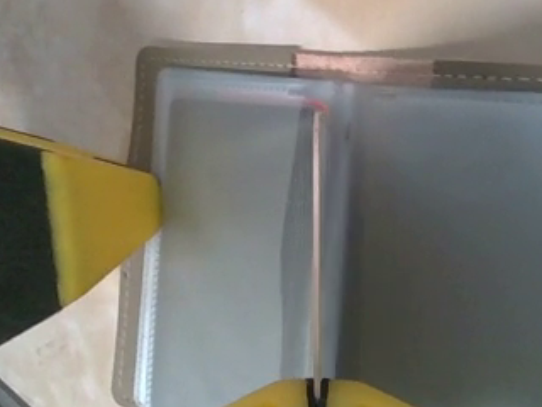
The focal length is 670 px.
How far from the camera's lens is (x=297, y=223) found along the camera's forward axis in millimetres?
148

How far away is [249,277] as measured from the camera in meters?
0.159

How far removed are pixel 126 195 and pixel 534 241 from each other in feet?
0.322

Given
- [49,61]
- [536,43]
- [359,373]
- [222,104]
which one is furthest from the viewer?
[49,61]

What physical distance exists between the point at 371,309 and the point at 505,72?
54mm

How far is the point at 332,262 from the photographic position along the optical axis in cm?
14.2

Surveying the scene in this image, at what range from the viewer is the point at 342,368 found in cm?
14.4

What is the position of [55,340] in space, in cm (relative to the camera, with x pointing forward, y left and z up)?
(25.1, 7.8, -4.9)

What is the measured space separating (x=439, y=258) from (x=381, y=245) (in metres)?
0.013

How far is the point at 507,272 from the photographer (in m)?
0.116

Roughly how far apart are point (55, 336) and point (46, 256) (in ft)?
0.365

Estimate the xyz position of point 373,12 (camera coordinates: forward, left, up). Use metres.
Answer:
(0.135, -0.021, 0.039)

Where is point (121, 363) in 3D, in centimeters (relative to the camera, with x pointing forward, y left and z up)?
(21.9, 4.7, -5.1)

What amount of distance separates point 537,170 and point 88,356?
174mm

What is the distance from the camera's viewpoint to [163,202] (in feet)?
0.594

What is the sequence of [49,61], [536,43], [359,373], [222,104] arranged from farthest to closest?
[49,61], [222,104], [359,373], [536,43]

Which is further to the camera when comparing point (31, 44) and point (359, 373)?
point (31, 44)

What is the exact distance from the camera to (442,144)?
0.123 m

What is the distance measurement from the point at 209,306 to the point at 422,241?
6.5 centimetres

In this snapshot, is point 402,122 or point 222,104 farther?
point 222,104

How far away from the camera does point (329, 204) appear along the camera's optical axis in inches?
5.56

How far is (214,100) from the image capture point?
16.5 cm

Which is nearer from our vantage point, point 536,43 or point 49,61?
point 536,43
